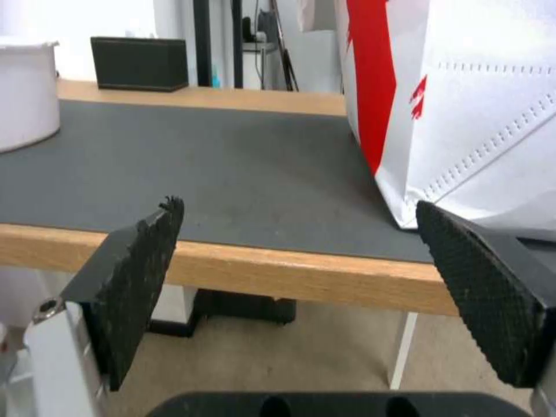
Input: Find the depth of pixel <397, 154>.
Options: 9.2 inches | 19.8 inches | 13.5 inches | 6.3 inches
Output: 9.2 inches
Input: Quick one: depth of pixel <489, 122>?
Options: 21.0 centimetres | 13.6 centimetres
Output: 21.0 centimetres
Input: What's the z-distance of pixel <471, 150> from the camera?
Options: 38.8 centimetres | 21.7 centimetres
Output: 21.7 centimetres
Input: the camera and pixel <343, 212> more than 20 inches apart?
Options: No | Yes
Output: No
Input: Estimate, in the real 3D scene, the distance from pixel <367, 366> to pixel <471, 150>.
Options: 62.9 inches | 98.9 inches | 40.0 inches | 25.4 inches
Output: 40.0 inches
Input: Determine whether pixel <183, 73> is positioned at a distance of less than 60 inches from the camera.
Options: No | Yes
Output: Yes
